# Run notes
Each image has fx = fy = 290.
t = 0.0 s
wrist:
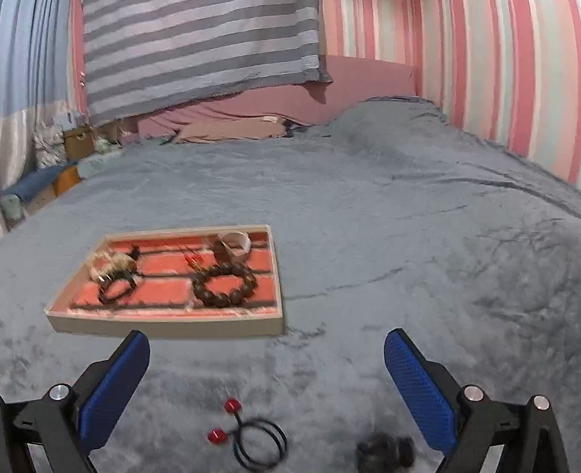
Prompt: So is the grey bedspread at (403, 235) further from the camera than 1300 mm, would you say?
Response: no

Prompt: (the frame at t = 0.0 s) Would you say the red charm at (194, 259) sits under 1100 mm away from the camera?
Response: yes

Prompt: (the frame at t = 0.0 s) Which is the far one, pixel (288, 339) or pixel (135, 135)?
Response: pixel (135, 135)

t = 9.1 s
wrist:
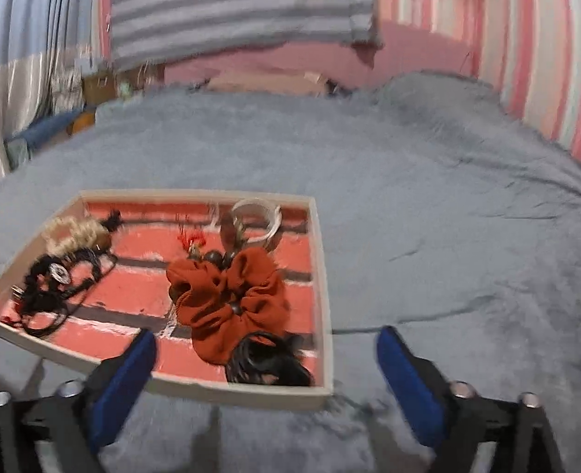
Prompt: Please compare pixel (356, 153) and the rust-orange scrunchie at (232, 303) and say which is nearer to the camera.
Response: the rust-orange scrunchie at (232, 303)

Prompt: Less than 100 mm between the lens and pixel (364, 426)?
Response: no

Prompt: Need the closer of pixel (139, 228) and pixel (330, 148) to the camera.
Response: pixel (139, 228)

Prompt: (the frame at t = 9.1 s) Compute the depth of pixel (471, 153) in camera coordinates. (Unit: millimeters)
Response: 589 mm

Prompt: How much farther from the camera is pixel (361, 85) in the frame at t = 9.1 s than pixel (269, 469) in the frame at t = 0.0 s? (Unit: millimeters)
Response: 1325 mm

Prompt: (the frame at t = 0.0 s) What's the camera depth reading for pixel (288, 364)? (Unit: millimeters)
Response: 291 mm

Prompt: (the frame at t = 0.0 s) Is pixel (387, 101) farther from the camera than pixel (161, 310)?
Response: yes

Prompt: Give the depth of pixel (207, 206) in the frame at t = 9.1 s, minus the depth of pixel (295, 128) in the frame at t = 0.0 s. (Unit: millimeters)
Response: -1409 mm

